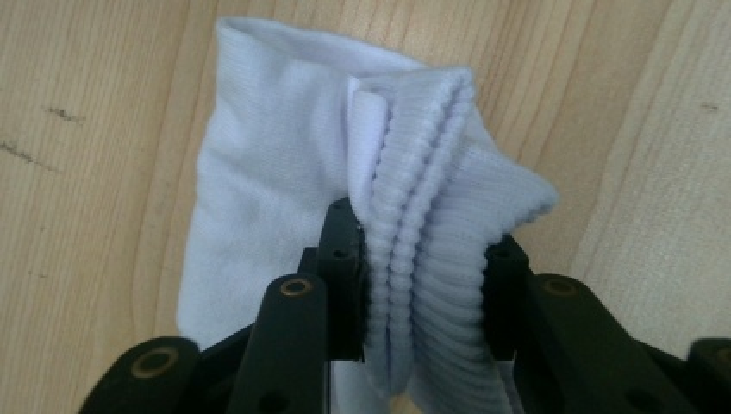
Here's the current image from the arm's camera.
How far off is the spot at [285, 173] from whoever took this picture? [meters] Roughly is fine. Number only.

0.10

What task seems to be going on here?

A gripper seems to be grasping a piece of fabric, perhaps to pick it up or fold it.

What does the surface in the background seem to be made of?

Light-coloured wood

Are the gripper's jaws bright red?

No, the gripper's jaws are black.

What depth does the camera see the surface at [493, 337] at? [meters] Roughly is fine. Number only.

0.08

